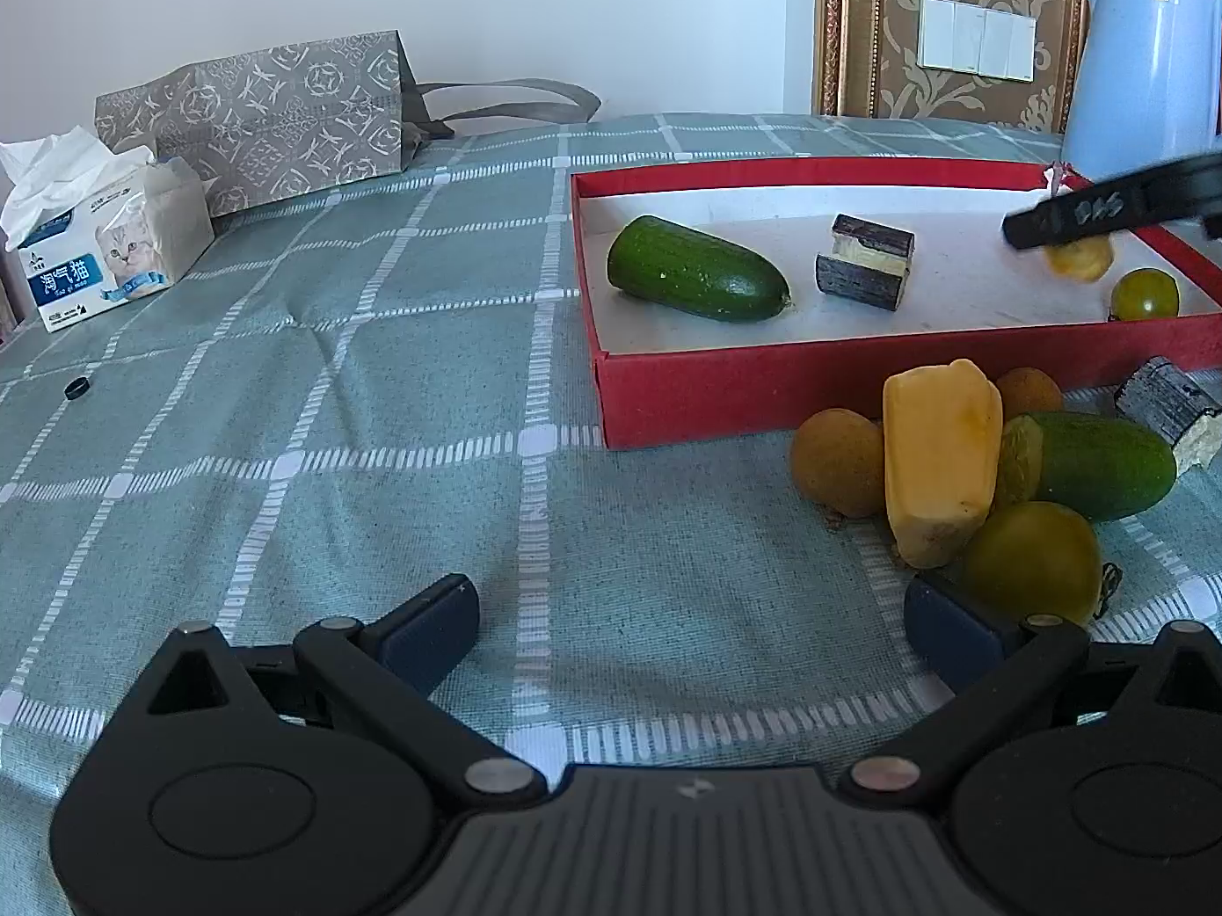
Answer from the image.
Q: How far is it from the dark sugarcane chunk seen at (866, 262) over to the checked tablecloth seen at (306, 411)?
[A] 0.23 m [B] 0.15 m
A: [A] 0.23 m
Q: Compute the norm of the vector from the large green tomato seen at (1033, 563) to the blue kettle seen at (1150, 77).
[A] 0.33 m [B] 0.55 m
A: [B] 0.55 m
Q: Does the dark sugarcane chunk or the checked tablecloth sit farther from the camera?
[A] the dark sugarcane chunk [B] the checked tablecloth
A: [A] the dark sugarcane chunk
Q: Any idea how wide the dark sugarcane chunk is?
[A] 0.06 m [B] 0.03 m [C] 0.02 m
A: [B] 0.03 m
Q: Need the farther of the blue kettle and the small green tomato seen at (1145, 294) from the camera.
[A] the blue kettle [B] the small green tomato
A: [A] the blue kettle
